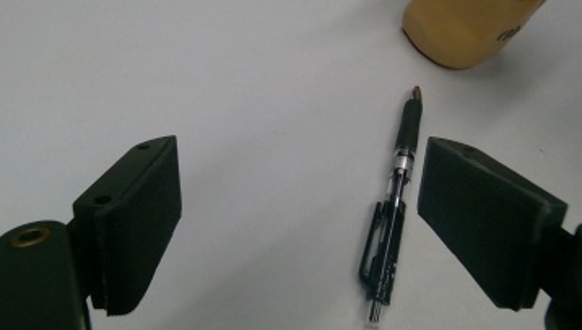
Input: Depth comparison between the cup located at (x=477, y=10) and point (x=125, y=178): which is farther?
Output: the cup located at (x=477, y=10)
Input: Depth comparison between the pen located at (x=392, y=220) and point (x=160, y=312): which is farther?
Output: the pen located at (x=392, y=220)
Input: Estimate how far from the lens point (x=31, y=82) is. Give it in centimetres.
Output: about 17.9 cm
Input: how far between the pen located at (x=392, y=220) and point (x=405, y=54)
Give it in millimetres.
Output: about 134 mm
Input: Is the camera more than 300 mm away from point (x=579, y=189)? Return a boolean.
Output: false
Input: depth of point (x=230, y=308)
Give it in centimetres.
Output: about 14.8 cm
